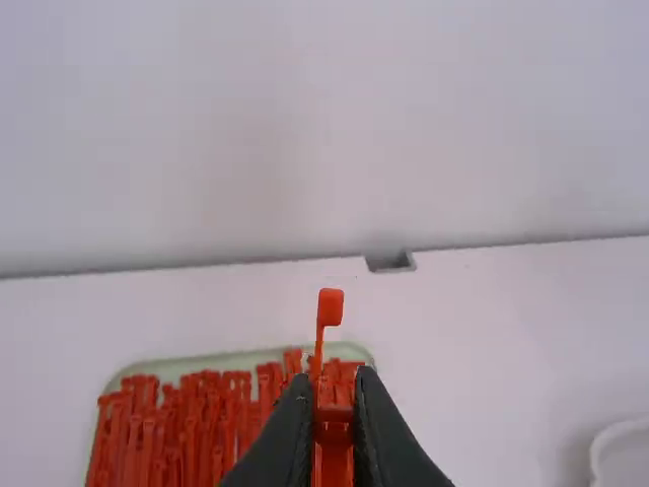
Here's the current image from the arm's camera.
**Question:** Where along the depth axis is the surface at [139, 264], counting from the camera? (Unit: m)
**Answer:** 0.485

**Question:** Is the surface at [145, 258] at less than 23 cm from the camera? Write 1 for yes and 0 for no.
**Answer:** 0

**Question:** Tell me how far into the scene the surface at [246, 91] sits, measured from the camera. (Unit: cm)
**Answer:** 35.9

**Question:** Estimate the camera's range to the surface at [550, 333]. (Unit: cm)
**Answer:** 48.0

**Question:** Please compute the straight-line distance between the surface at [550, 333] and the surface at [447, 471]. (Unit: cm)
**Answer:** 22.3

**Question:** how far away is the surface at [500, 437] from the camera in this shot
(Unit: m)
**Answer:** 0.388

